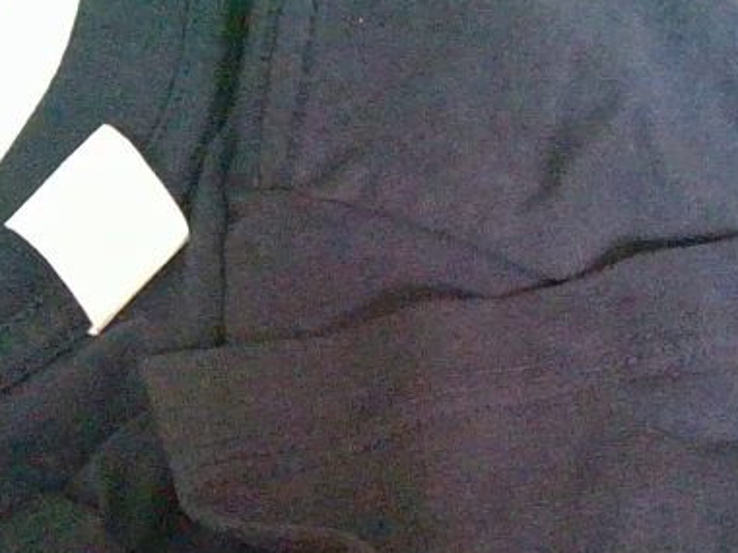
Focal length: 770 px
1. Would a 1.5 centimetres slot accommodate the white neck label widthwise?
No.
